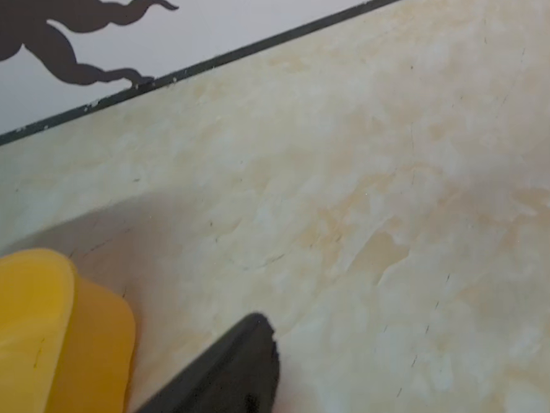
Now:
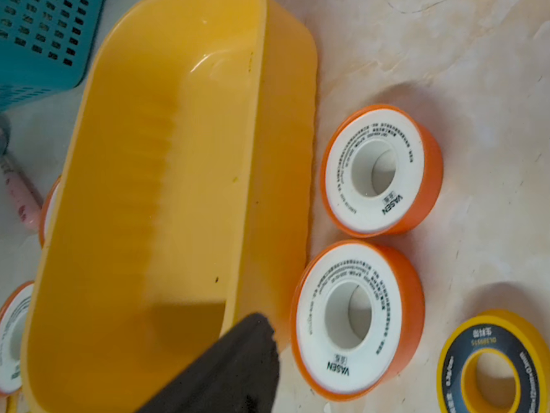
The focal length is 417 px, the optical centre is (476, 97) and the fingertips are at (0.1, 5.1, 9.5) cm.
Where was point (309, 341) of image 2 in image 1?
out of view
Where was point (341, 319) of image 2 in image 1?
out of view
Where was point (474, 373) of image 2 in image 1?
out of view
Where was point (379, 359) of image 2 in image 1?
out of view
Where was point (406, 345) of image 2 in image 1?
out of view
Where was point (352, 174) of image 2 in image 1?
out of view
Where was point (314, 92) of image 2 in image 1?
[125, 382]
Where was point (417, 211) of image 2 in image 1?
out of view
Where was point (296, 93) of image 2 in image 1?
[99, 395]
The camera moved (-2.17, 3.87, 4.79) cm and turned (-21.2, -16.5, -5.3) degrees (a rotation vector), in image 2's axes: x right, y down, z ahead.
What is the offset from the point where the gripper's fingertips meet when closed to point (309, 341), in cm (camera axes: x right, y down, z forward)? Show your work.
In image 1: out of view, so can't triangulate
Depth by eye ~ 22.8 cm
Right of the camera ~ -9.1 cm
Down from the camera ~ 12.4 cm
Offset = (right, down, depth) - fingertips = (-9.1, 12.4, 22.8) - (0.1, 5.1, 9.5) = (-9.2, 7.3, 13.3) cm
Between the fingers? no
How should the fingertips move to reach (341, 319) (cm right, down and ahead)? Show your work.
In image 1: out of view, so can't triangulate
Depth by eye ~ 24.0 cm
Right of the camera ~ -7.8 cm
Down from the camera ~ 11.9 cm
Offset = (right, down, depth) - fingertips = (-7.8, 11.9, 24.0) - (0.1, 5.1, 9.5) = (-7.9, 6.8, 14.5) cm
Between the fingers? no
